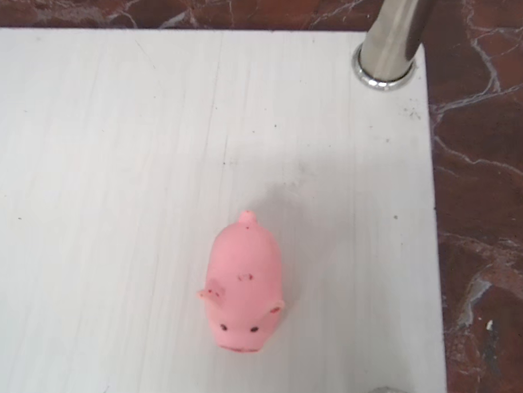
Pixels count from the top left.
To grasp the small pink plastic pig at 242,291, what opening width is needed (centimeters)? ~3.0 centimetres.
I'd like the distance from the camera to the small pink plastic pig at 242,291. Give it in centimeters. ~14.5 centimetres.
